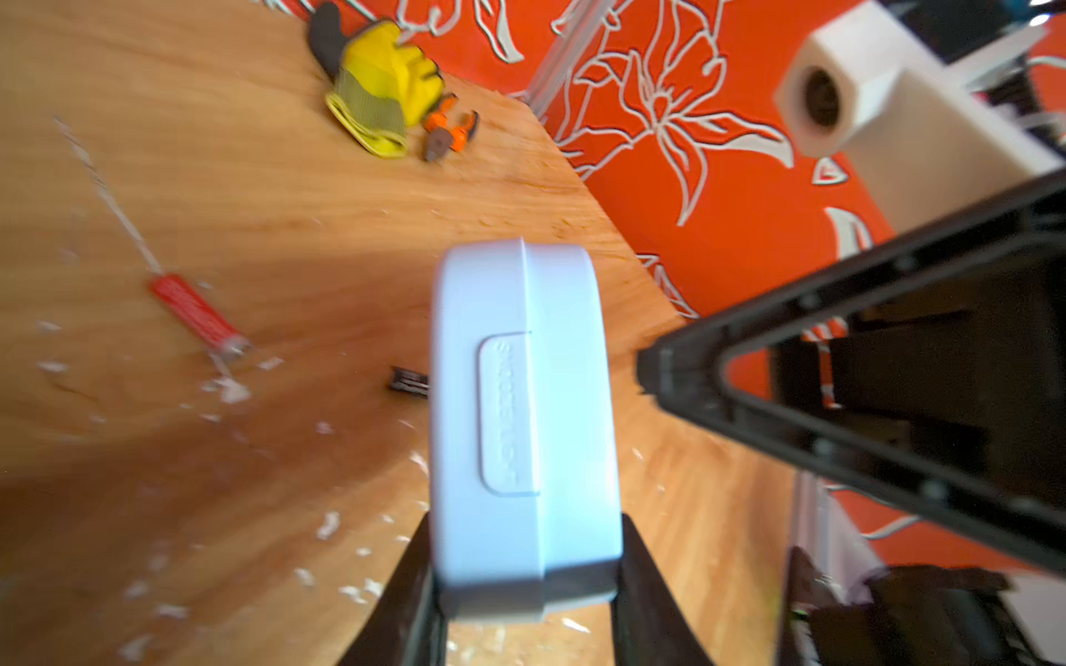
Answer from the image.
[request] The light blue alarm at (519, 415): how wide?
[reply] 3.8 cm.
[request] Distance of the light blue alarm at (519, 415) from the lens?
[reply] 7.5 cm.
